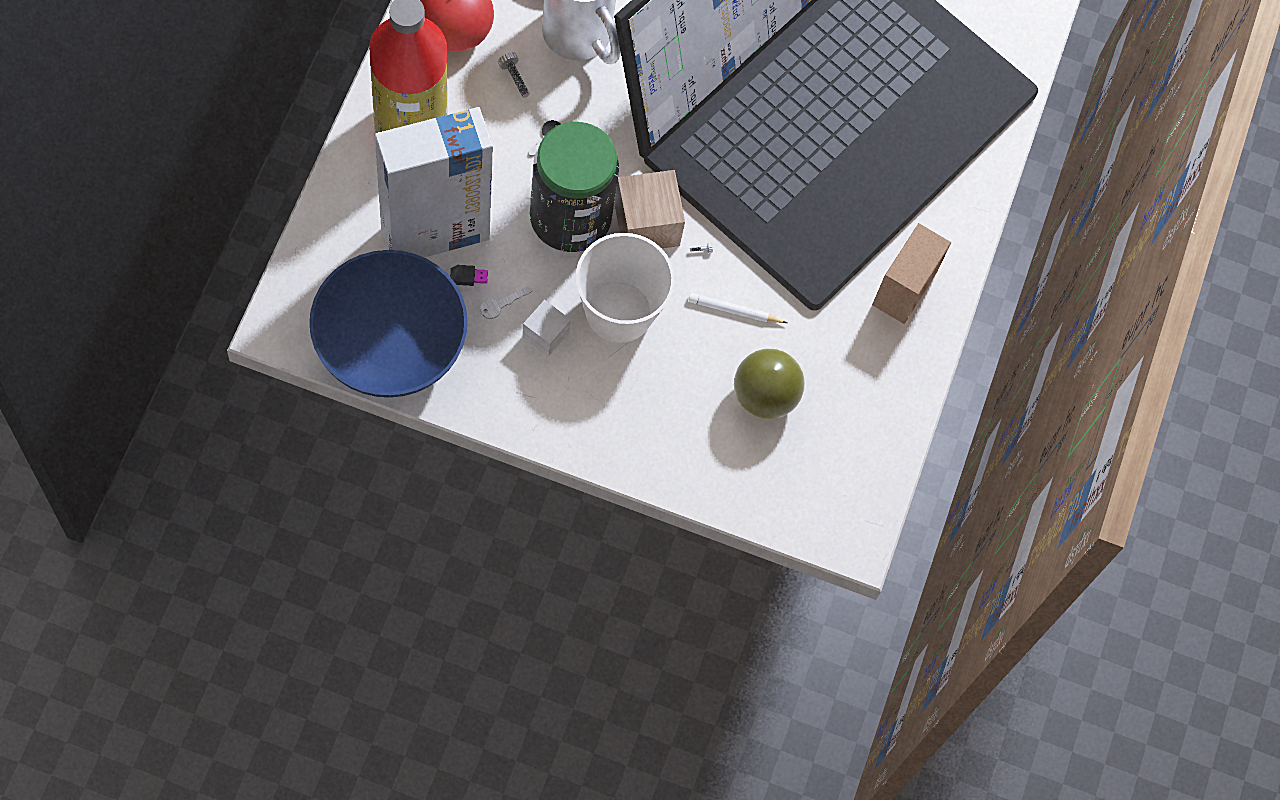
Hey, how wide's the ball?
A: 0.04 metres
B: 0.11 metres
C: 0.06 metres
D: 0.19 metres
C
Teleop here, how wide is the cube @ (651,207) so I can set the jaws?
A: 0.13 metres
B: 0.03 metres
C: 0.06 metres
C
